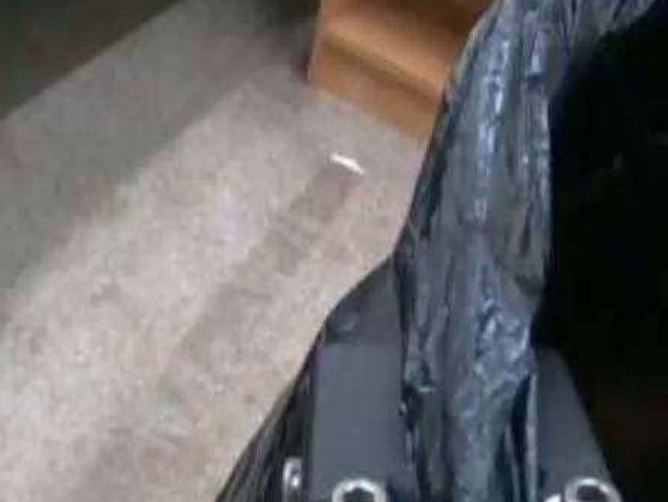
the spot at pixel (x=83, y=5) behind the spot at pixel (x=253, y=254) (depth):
10.5 inches.
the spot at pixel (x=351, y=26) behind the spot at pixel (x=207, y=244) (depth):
11.0 inches.
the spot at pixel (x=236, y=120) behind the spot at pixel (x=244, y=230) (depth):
5.7 inches.
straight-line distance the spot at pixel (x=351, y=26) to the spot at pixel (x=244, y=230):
14.0 inches.
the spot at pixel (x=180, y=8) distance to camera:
43.9 inches.
